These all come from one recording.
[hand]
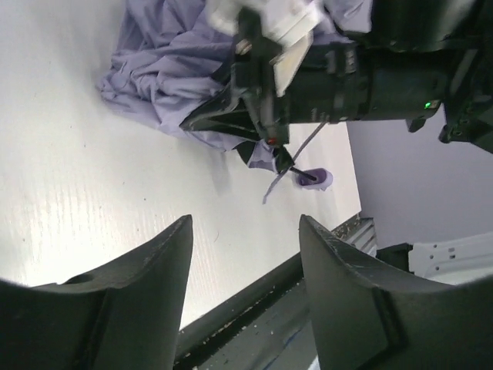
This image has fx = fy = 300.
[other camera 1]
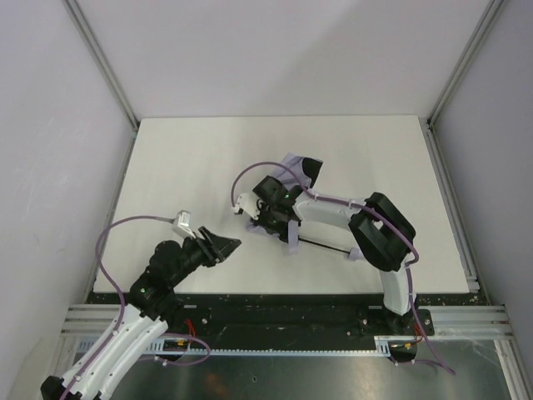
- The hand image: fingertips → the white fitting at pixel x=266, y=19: 9.5 cm.
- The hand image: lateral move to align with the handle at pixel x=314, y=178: Right 10.5 cm.
